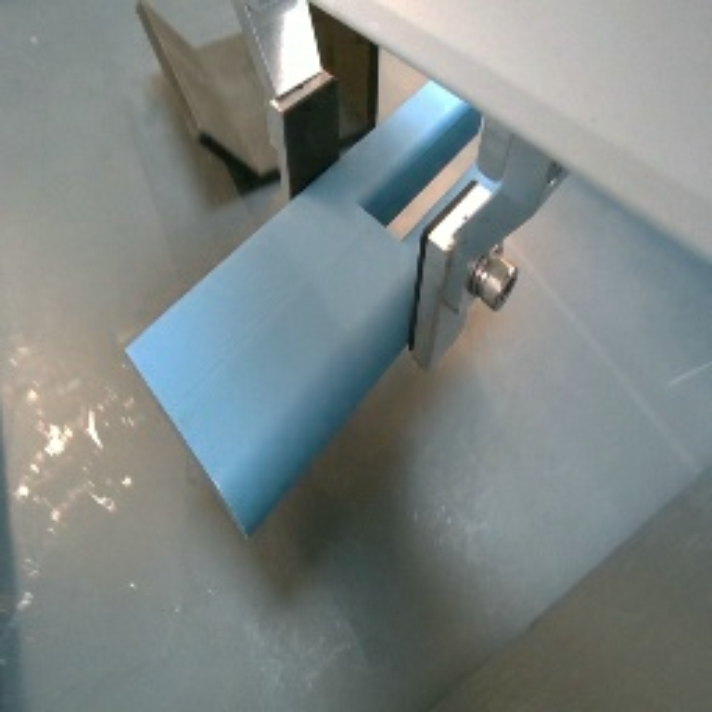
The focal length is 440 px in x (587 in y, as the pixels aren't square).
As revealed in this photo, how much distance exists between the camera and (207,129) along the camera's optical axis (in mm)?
216

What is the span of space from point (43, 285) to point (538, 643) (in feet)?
0.819

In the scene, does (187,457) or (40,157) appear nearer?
(187,457)

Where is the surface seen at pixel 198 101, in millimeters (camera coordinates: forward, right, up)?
(236, -82, 105)

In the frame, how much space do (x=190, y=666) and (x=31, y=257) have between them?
7.23 inches

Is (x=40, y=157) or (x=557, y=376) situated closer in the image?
(x=557, y=376)

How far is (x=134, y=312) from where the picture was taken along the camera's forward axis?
0.689 ft

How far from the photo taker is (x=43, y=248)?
0.754 feet

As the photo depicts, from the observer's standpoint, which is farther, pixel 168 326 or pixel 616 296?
pixel 616 296

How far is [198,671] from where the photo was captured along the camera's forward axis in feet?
0.470

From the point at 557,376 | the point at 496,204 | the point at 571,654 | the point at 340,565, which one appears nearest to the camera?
the point at 496,204

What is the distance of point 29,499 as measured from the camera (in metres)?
0.170

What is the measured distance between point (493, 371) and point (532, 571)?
6.5 centimetres

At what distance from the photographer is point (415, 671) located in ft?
0.469

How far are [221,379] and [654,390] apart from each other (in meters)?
0.184

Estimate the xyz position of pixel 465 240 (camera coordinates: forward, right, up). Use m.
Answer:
(0.110, 0.030, 0.022)

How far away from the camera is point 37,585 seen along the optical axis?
15.6 centimetres

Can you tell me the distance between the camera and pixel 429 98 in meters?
0.175

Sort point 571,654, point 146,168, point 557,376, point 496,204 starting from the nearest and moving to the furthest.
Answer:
point 496,204 < point 571,654 < point 557,376 < point 146,168

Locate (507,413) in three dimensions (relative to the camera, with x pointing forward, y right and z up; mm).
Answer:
(185, 68, -18)

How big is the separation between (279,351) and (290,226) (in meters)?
0.038

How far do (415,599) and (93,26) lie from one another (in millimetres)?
385

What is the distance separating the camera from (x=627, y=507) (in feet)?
0.545
